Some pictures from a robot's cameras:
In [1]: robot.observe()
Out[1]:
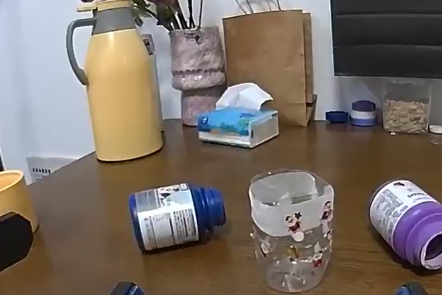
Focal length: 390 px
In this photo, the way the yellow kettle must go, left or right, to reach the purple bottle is right.
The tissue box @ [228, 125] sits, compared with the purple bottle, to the left in the photo.
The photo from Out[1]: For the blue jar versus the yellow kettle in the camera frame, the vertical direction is down.
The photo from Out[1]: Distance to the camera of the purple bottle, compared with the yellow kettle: closer.
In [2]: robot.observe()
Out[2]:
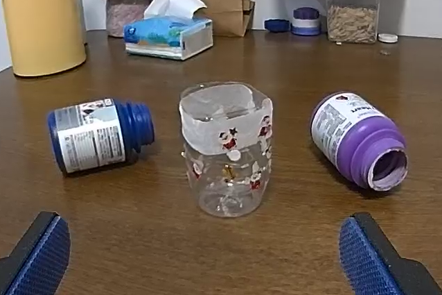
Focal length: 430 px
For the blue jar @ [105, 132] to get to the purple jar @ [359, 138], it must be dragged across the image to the right.
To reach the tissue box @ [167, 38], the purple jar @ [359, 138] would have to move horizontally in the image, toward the left.
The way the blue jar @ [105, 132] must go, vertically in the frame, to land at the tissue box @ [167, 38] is up.
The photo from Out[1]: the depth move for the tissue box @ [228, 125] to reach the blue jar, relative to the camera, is closer
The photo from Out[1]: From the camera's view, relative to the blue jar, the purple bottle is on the right.
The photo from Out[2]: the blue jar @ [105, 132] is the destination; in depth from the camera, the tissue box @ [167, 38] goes closer
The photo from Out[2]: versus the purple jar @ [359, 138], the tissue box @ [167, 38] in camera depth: farther
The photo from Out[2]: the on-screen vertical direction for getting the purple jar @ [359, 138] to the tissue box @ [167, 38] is up
